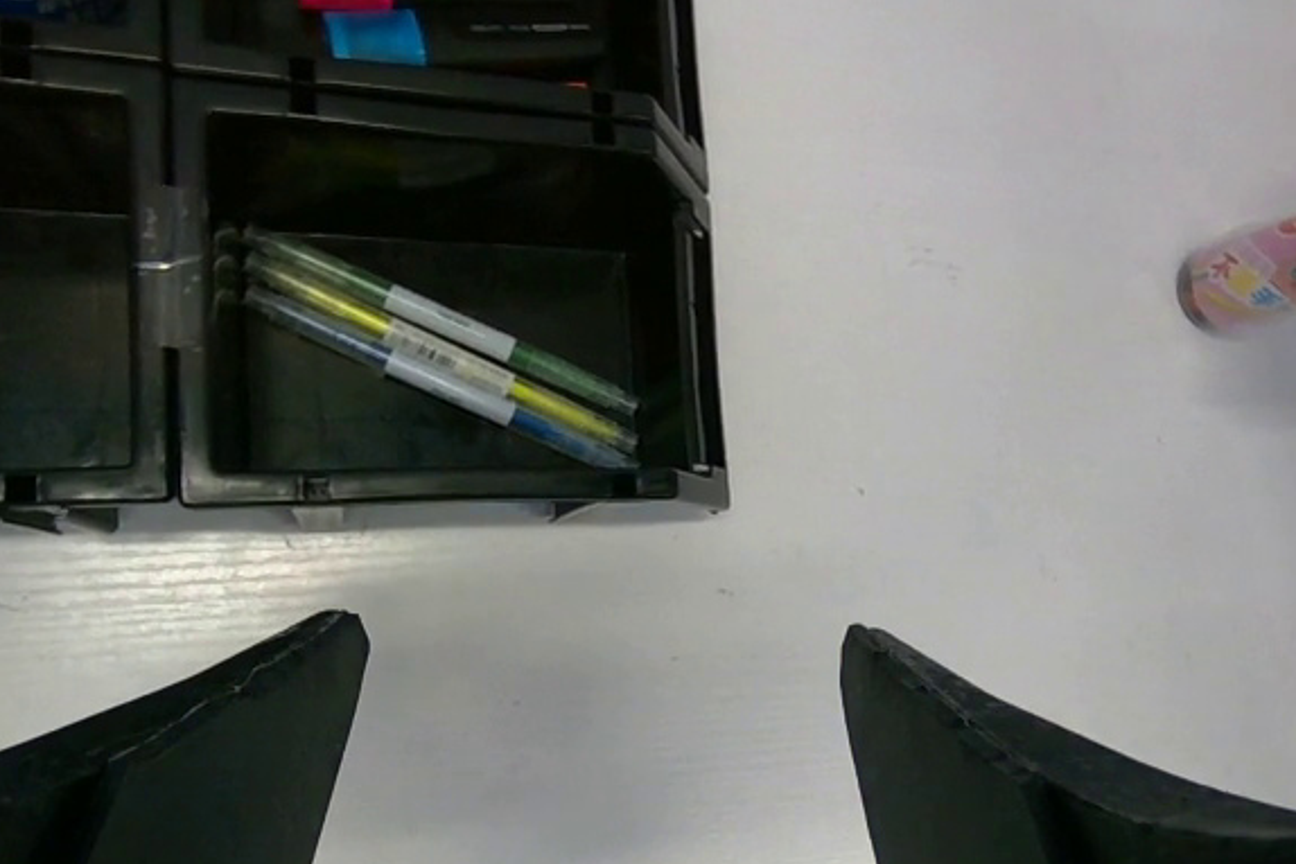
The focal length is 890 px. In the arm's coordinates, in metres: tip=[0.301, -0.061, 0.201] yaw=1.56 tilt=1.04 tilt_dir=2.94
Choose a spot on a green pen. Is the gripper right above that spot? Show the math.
Green pen: pixel (378, 294)
Going straight down, the gripper lands at: (459, 643)
Offset right in the image ≈ -0.036 m
Offset up in the image ≈ 0.124 m
Image right, in the arm's axes = (cos(yaw), sin(yaw)) = (cos(1.56), sin(1.56)) = (0.011, 1.000)
Image up, in the arm's axes = (-sin(yaw), cos(yaw)) = (-1.000, 0.011)
Move = offset right × image right + offset up × image up = -0.036 × (0.011, 1.000) + 0.124 × (-1.000, 0.011) = (-0.124, -0.035) m
Target = tip + move = (0.301, -0.061) + (-0.124, -0.035) = (0.177, -0.096) m
Distance to move = √((-0.124)² + (-0.035)²) = 0.129 m
Lined up (within 0.02 m)? 0.129 ≥ 0.02, so no
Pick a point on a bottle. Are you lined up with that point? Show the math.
Bottle: pixel (1267, 271)
Going straight down, the gripper lands at: (459, 643)
Offset right in the image ≈ 0.353 m
Offset up in the image ≈ 0.173 m
Image right, in the arm's axes = (cos(yaw), sin(yaw)) = (cos(1.56), sin(1.56)) = (0.011, 1.000)
Image up, in the arm's axes = (-sin(yaw), cos(yaw)) = (-1.000, 0.011)
Move = offset right × image right + offset up × image up = 0.353 × (0.011, 1.000) + 0.173 × (-1.000, 0.011) = (-0.169, 0.355) m
Target = tip + move = (0.301, -0.061) + (-0.169, 0.355) = (0.132, 0.294) m
Distance to move = √((-0.169)² + 0.355²) = 0.393 m
Lined up (within 0.02 m)? 0.393 ≥ 0.02, so no
